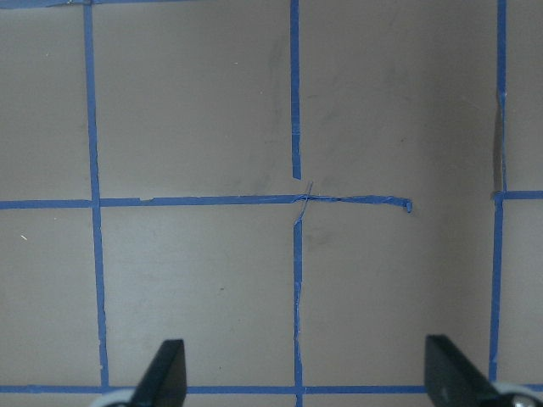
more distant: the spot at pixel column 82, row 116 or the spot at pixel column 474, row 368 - The spot at pixel column 82, row 116
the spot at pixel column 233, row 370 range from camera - 49cm
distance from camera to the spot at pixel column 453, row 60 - 45cm
